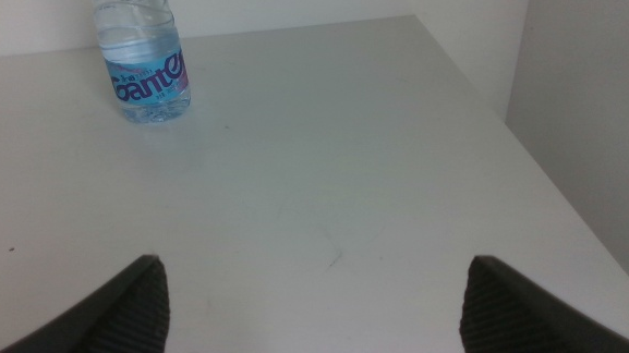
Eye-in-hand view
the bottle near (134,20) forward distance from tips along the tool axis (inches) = 13
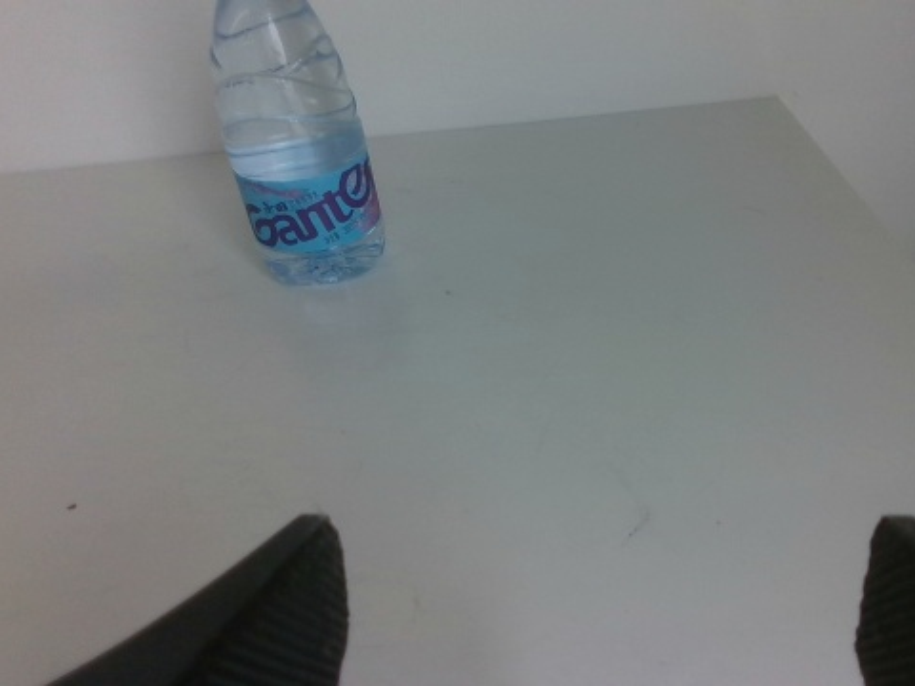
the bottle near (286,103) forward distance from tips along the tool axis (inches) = 13
